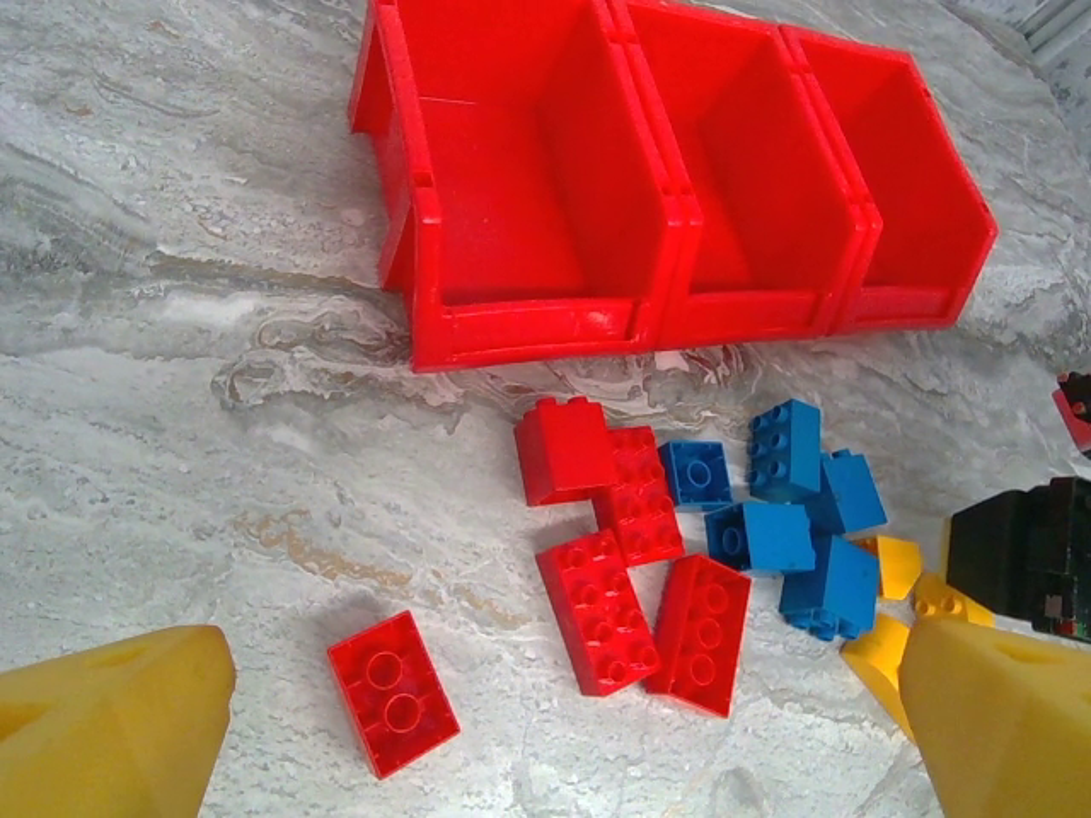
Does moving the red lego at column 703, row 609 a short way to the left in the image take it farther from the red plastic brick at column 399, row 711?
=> no
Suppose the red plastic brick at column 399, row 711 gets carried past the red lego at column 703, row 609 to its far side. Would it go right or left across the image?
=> right
